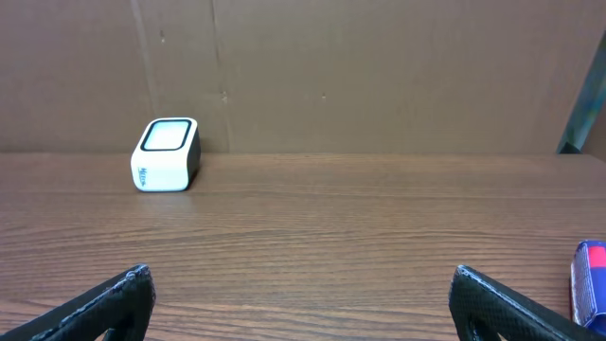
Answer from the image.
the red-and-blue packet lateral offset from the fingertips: right 27cm
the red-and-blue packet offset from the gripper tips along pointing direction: 15cm
